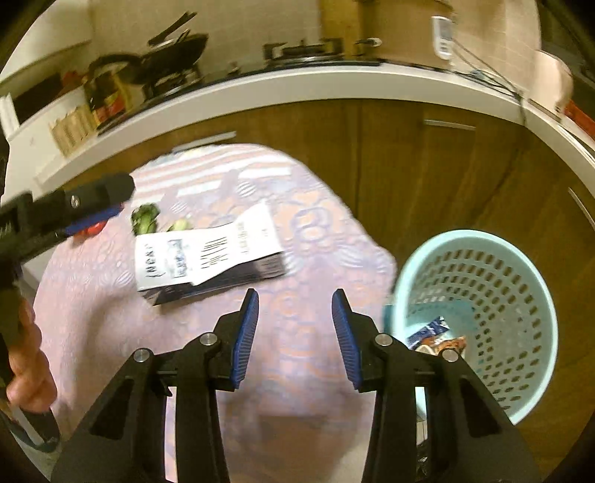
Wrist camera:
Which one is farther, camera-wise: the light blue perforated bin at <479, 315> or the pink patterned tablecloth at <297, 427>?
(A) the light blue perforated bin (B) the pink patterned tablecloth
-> (A) the light blue perforated bin
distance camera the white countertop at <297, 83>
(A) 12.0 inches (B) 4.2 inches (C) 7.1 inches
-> (A) 12.0 inches
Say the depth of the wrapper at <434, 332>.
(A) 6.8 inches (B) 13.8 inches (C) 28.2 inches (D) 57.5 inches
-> (B) 13.8 inches
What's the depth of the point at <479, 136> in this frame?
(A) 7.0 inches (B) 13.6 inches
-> (B) 13.6 inches
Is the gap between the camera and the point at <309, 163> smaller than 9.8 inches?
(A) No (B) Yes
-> (A) No
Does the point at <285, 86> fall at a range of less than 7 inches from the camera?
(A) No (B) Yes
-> (A) No
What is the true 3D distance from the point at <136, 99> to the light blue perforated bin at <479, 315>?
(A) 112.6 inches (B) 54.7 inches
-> (B) 54.7 inches
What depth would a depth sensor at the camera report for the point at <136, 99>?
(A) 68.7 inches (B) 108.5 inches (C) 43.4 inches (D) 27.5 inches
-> (D) 27.5 inches
